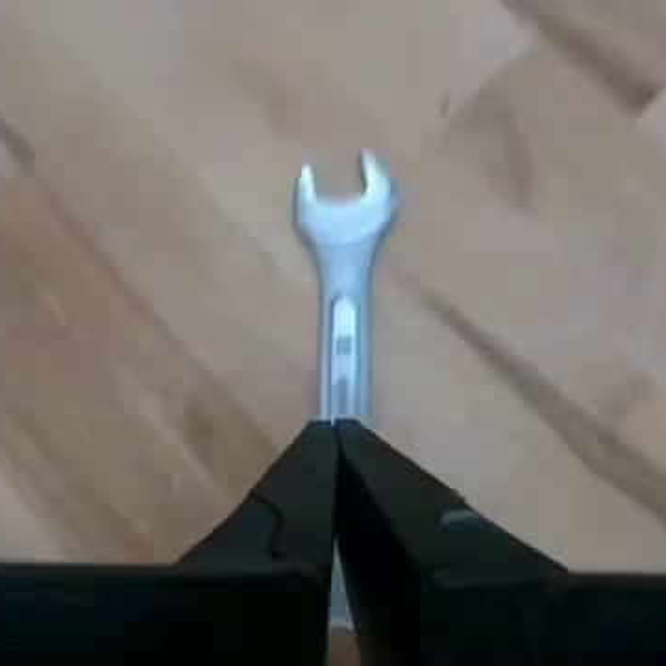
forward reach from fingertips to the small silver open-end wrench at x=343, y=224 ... 4.9 cm
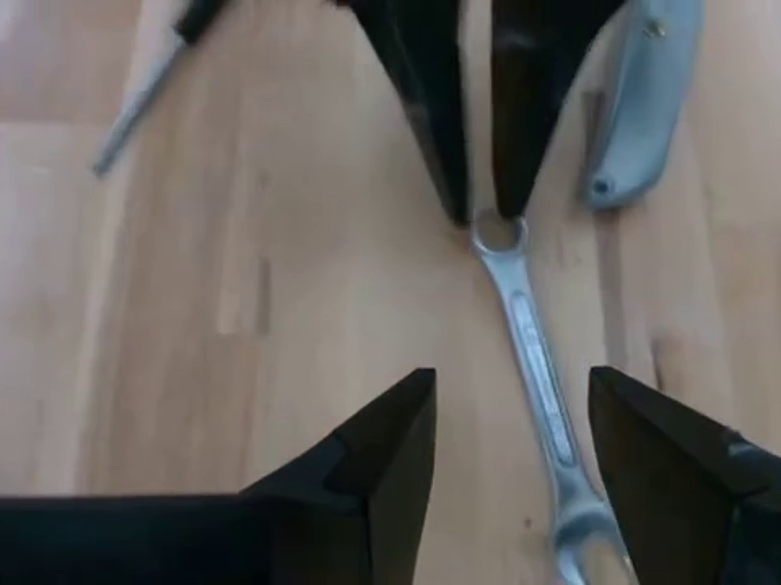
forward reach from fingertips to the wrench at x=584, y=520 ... 3.5 cm
